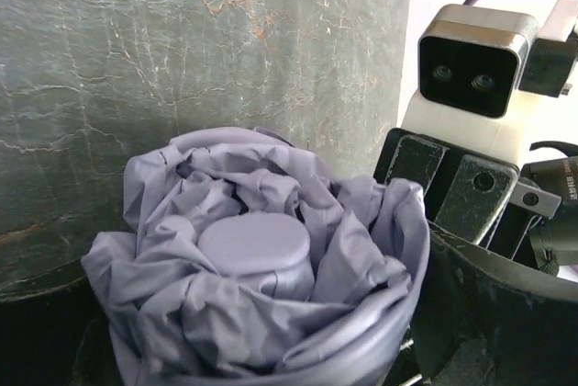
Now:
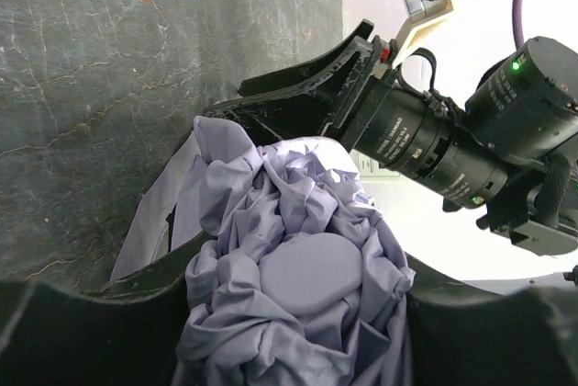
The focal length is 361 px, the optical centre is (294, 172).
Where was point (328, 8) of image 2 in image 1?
[393, 60]
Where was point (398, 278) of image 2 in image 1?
on the gripper
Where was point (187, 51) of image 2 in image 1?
[282, 86]
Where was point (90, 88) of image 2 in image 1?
[208, 110]
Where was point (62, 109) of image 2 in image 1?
[186, 126]
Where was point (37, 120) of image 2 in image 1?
[167, 133]
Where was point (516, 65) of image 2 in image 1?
out of view
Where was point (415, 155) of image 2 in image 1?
moved
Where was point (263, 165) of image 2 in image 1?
moved
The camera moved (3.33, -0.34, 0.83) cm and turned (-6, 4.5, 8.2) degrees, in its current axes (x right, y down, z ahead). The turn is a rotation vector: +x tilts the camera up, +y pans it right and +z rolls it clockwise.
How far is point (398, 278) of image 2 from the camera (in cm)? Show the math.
In image 1: it moves with the camera, so can't triangulate
Estimated depth ≈ 7.8 cm
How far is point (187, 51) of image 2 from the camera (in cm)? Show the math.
In image 1: (282, 86)
Lens distortion: small
Corrected for the turn = (282, 86) rotated by (6, -4.5, -8.2) degrees = (237, 49)
Parallax in x = 237 - 187 = 50 px
Pixels from centre = 237 - 294 = -57 px
Depth = (focal length * move right - pixels from centre * move ahead) / parallax = (361 * 3.33 - (-57) * 0.83) / 50 = (1202.13 - (-47.31)) / 50 = 1249.44 / 50 = 25.0 cm
